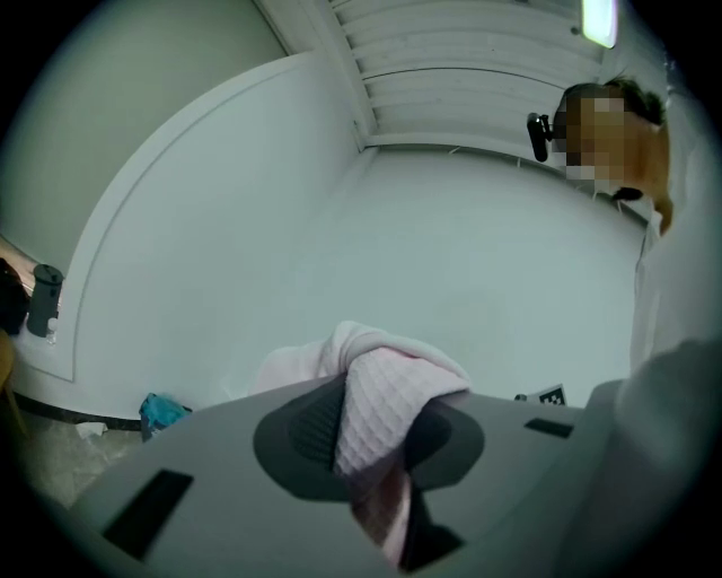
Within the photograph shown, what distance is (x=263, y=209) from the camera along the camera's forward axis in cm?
85.0

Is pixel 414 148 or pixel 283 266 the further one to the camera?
pixel 414 148

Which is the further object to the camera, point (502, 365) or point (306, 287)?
point (306, 287)

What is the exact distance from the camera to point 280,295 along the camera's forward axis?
105.2 cm

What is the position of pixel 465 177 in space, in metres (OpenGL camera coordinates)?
(0.771, 0.825, -1.020)

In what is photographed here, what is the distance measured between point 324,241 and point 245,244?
19.83 inches

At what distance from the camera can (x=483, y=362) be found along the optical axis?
604 mm

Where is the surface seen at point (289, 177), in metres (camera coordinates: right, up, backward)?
(-0.457, 0.703, -0.921)

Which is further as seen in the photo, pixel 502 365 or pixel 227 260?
pixel 227 260

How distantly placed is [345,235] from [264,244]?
1.698 feet

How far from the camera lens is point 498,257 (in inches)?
29.62

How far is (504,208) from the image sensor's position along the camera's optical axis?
0.84 meters

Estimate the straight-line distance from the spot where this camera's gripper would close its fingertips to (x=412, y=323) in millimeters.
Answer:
708

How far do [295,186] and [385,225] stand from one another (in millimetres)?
649

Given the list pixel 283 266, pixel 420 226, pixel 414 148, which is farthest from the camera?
pixel 414 148

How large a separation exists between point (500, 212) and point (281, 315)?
1.51m

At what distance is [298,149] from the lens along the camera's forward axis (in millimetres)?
890

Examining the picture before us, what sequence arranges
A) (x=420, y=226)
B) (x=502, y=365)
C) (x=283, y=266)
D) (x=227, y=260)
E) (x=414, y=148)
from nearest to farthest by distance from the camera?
(x=502, y=365) → (x=227, y=260) → (x=420, y=226) → (x=283, y=266) → (x=414, y=148)

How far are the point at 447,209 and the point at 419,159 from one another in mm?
681

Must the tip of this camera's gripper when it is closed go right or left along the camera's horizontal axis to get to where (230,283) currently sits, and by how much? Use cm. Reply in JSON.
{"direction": "left", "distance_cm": 72.9}

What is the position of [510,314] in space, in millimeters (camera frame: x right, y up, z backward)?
(689, -120, -637)

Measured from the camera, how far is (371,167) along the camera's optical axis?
137.0cm

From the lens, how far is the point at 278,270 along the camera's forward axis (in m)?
1.07

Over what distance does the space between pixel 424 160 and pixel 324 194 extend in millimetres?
907

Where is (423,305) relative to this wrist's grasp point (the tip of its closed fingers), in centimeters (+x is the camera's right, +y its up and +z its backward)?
(29.0, -2.8, -67.9)

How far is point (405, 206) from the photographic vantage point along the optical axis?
3.504 feet

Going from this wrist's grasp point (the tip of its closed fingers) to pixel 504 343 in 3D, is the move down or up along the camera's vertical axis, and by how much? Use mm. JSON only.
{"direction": "down", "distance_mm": 191}
